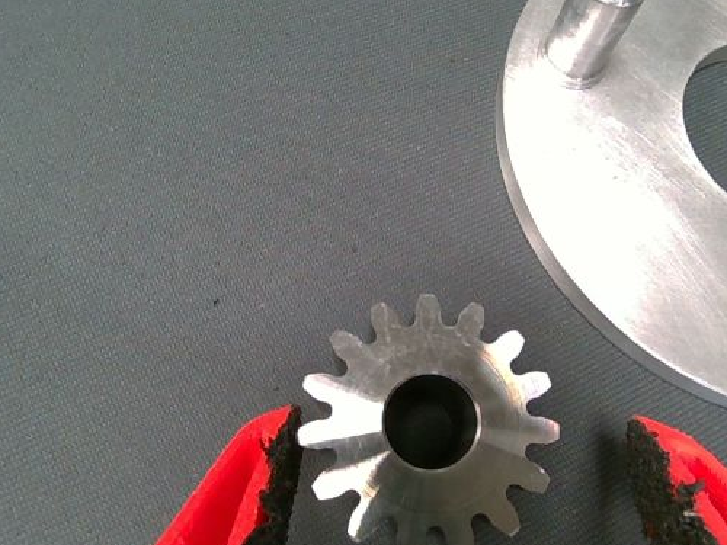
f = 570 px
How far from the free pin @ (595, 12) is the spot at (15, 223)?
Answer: 5.0 inches.
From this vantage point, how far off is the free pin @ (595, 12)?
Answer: 4.4 inches.
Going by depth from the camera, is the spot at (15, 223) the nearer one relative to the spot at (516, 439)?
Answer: No.
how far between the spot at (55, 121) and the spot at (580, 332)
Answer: 4.9 inches.
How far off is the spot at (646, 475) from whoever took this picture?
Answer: 3.5 inches.
